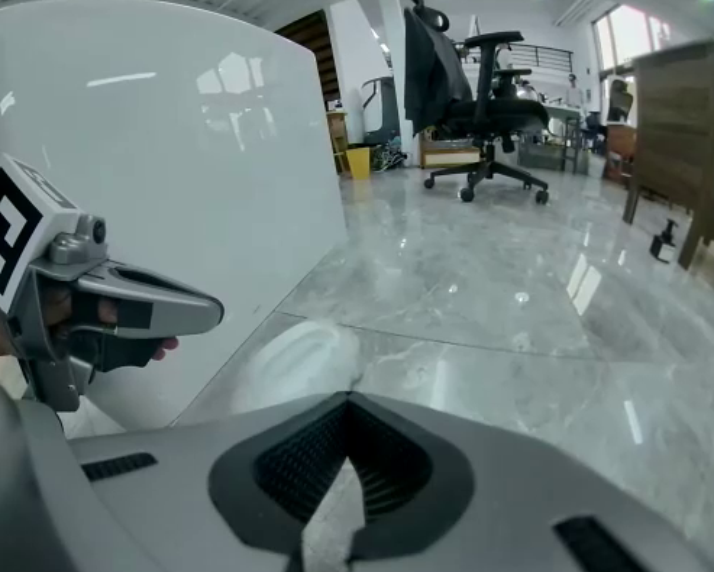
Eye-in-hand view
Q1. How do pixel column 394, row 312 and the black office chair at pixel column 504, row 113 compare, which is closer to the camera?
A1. pixel column 394, row 312

